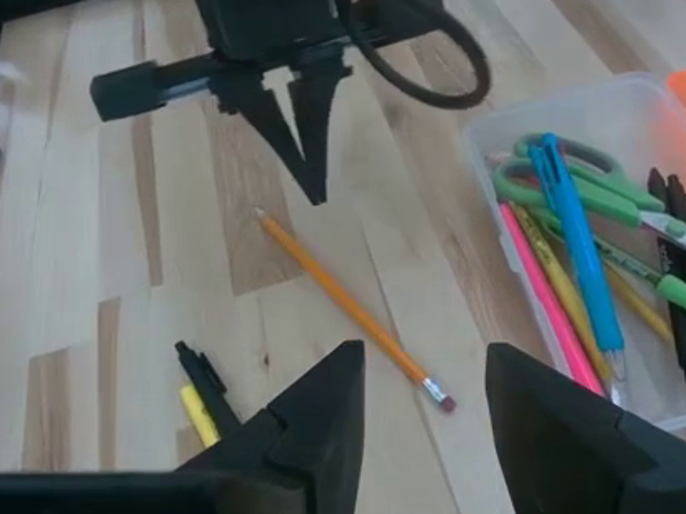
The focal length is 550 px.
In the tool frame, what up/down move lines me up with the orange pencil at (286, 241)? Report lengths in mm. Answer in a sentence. The up/down move of the end effector in its own frame that lines it up with the orange pencil at (286, 241) is 50 millimetres down.
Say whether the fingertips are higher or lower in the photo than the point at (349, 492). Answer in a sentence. The fingertips are higher in the photo.
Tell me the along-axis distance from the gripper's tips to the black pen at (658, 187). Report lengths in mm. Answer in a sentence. Along the gripper's pointing direction, the black pen at (658, 187) lies ahead of the fingertips by 233 millimetres.
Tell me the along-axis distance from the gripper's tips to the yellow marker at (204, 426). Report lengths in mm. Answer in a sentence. Along the gripper's pointing direction, the yellow marker at (204, 426) lies ahead of the fingertips by 145 millimetres.
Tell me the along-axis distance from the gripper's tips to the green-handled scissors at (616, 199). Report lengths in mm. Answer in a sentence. Along the gripper's pointing direction, the green-handled scissors at (616, 199) lies ahead of the fingertips by 209 millimetres.
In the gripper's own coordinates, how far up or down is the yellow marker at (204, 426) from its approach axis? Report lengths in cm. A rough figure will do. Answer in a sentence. The TCP, moving up or down in the gripper frame to center on the yellow marker at (204, 426), needs to go 12 centimetres down.
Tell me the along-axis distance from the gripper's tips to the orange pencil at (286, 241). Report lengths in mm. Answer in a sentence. Along the gripper's pointing direction, the orange pencil at (286, 241) lies ahead of the fingertips by 243 millimetres.
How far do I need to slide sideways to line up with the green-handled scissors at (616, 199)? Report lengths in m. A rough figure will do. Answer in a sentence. The left/right displacement of the green-handled scissors at (616, 199) relative to the tool tip is 0.13 metres right.
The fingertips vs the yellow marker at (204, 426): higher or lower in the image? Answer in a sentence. In the image, the fingertips appear higher than the yellow marker at (204, 426).
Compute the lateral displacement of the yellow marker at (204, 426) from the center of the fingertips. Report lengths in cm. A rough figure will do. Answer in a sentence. The lateral offset of the yellow marker at (204, 426) from the gripper fingertips is 10 centimetres left.
